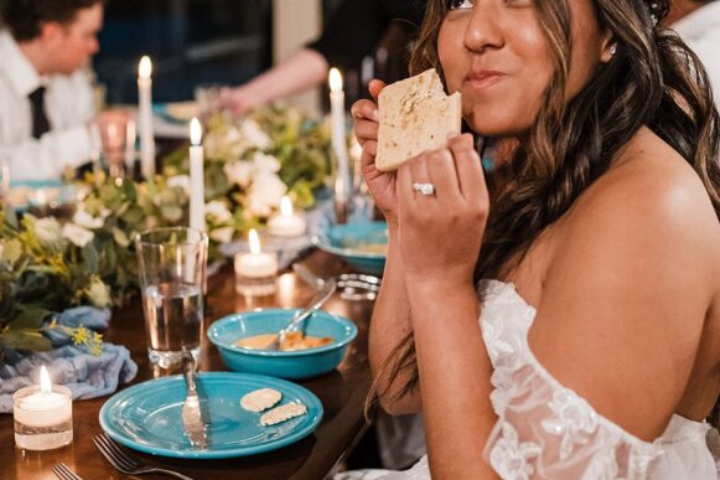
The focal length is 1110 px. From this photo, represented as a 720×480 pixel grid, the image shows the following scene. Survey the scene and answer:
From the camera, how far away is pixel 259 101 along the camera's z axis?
3.53 meters

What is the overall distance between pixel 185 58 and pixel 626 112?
397 cm

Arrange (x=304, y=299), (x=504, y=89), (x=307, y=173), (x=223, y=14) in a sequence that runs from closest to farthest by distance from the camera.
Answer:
(x=504, y=89), (x=304, y=299), (x=307, y=173), (x=223, y=14)

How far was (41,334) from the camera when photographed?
4.83ft

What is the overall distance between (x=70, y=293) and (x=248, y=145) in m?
0.80

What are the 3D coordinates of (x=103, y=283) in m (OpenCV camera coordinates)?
(-0.40, 0.07, 1.74)

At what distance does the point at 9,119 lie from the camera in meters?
3.38

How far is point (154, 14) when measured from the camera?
495 centimetres

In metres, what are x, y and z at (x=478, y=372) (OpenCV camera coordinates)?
(0.12, 0.13, 1.12)

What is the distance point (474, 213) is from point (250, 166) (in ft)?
4.01

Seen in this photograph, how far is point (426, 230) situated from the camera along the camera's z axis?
1.12 m

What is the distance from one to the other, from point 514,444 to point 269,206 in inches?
49.1

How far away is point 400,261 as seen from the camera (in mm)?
1419

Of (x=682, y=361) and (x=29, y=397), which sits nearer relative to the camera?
(x=682, y=361)

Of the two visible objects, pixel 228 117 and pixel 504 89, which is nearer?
pixel 504 89

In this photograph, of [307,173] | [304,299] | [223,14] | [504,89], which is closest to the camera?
[504,89]

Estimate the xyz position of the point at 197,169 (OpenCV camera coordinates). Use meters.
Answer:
(-0.26, -0.11, 1.79)

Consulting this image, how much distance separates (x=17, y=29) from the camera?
134 inches

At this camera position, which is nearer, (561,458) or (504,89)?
(561,458)

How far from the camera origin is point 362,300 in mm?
1866

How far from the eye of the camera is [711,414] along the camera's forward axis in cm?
136

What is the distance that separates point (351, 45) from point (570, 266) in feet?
9.49

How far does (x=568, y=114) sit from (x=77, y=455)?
2.20ft
